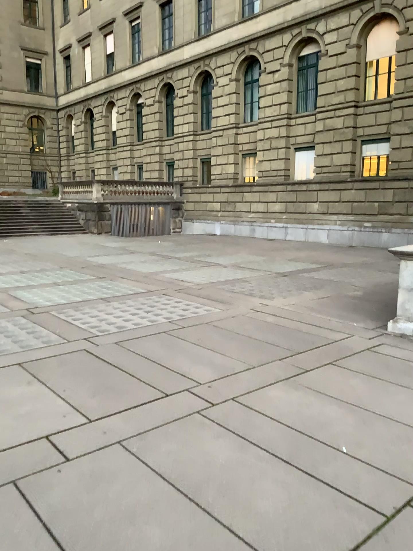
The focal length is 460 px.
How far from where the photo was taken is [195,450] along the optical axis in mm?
3199

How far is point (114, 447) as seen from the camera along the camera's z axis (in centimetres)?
321

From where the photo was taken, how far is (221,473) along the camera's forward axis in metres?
2.92

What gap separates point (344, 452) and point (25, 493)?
2.08 metres

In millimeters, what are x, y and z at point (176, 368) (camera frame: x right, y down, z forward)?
(-304, 1025, 4750)

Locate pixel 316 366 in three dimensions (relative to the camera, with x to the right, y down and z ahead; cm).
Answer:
(117, 102, 481)

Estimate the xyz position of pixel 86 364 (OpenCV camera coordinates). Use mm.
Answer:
(-1259, 992, 4805)

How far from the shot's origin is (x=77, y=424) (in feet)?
11.6

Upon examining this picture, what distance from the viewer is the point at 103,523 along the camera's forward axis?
8.03 ft

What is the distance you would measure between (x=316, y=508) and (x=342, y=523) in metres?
0.17

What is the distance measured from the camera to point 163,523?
2453 mm

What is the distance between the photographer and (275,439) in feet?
11.0

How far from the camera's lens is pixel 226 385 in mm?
4324

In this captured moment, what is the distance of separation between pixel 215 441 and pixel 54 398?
1.55 m

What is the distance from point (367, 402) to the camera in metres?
3.95
